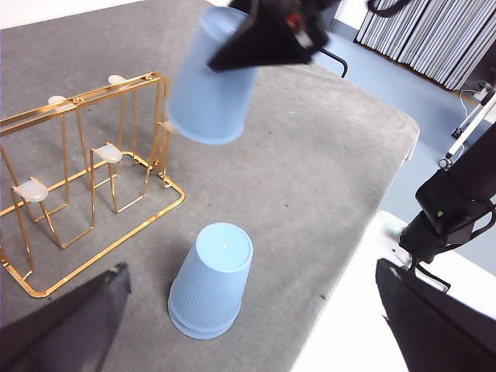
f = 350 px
If the jaws kept going straight ahead, would they pass within 1 inch of the lifted cup at column 208, row 78? Answer: nope
Tell me the distance from the viewpoint to the stand at column 109, row 153. Answer: about 14.1 inches
Relative to my fingertips, how far to the side is the stand at column 109, row 153? Answer: left by 5.8 inches
I want to know how far the lifted cup at column 208, row 78 is from the camera. Answer: about 12.0 inches
